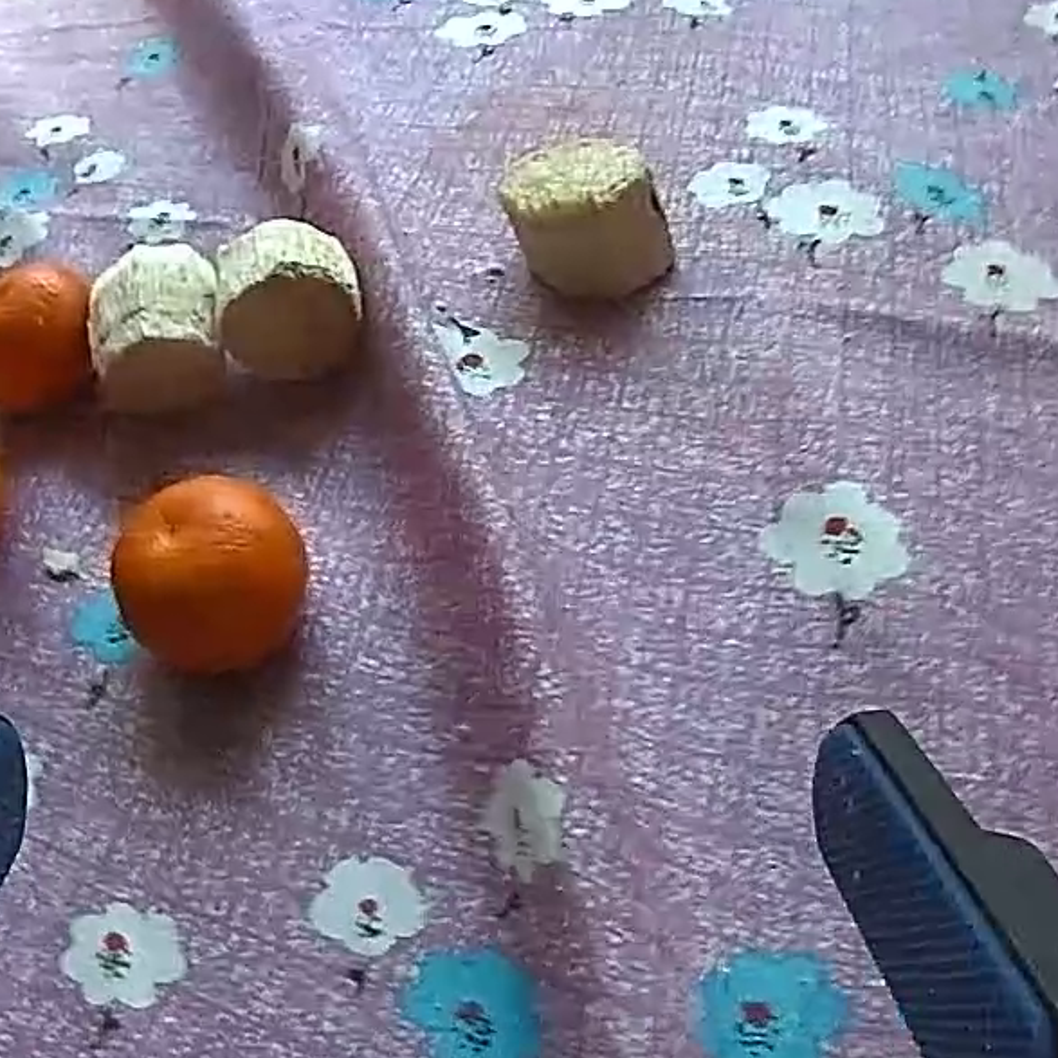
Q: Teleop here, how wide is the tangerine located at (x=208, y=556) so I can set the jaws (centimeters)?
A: I'd put it at 3 cm.
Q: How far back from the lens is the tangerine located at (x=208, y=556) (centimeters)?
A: Around 18 cm.
